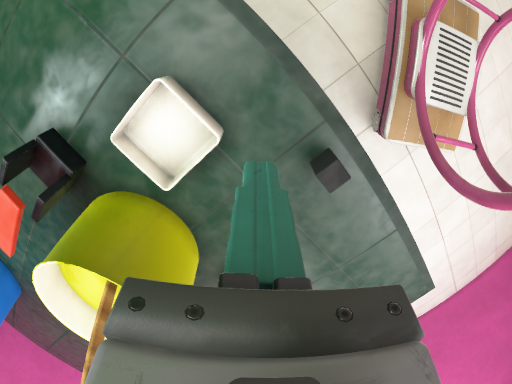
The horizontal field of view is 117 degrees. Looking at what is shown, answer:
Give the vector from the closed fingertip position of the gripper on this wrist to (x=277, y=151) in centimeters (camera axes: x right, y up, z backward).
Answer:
(3.0, 4.8, -20.6)

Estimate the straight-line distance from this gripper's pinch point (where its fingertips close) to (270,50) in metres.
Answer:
0.222

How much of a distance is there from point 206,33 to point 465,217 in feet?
6.984

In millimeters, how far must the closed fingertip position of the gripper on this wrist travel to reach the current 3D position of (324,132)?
228

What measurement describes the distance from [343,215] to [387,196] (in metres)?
0.091

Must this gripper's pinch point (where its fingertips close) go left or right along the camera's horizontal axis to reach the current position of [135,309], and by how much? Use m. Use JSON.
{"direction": "left", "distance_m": 0.032}

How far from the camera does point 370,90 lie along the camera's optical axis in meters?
1.074

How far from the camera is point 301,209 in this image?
427 millimetres

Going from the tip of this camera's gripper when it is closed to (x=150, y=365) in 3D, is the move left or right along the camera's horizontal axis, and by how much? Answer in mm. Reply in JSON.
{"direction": "left", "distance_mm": 25}

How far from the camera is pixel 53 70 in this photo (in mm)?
289

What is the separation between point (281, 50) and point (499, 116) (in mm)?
1826

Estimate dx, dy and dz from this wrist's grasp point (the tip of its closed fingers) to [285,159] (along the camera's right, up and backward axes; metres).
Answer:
(0.042, 0.037, -0.213)

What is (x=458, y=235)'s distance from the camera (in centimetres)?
157.2

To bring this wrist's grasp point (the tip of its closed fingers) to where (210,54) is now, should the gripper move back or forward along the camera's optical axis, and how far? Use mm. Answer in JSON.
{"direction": "forward", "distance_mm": 134}

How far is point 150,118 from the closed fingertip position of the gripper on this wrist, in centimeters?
25.4

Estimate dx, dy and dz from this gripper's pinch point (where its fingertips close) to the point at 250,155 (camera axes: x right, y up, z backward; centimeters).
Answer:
(-1.1, 4.2, -20.9)

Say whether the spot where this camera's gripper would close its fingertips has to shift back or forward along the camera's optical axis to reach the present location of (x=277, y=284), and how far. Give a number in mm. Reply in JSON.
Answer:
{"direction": "back", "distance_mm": 93}

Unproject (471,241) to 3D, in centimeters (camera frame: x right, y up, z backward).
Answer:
(191.7, -44.0, -162.2)

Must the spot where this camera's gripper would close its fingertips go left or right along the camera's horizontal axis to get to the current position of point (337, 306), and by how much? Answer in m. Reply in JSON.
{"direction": "right", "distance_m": 0.018}

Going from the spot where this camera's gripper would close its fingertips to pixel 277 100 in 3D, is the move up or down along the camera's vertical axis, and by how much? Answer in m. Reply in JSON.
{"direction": "up", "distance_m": 0.115}
